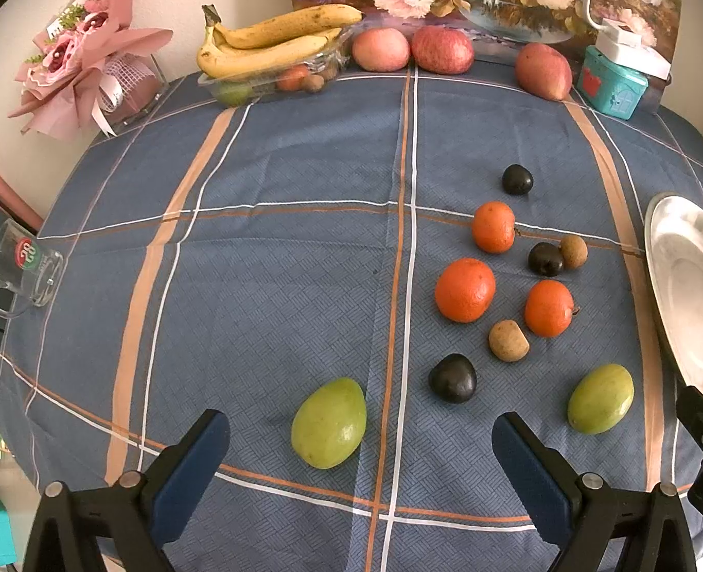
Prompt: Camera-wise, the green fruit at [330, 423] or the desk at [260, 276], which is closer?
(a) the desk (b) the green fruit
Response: b

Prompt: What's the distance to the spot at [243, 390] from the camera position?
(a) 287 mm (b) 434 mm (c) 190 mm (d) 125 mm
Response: c

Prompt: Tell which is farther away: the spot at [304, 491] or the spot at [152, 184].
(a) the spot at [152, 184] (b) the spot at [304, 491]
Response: a

